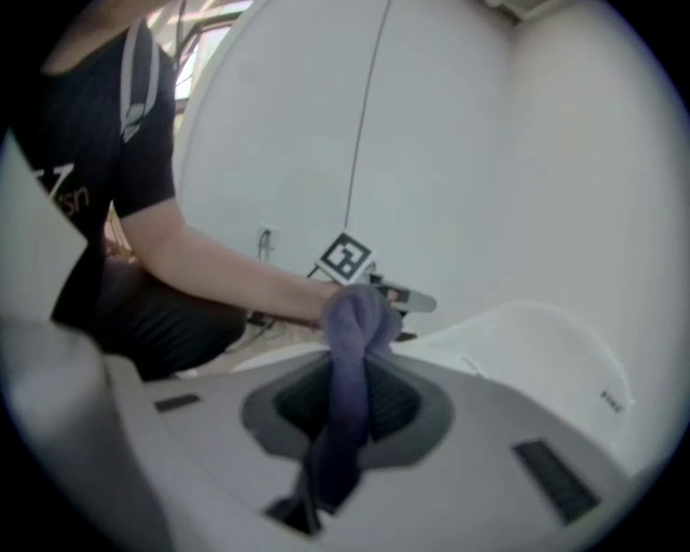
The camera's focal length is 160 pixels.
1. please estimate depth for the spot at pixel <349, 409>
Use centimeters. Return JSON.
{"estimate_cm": 8}
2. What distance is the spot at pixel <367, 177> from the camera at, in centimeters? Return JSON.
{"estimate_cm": 60}
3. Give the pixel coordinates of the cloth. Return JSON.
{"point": [355, 344]}
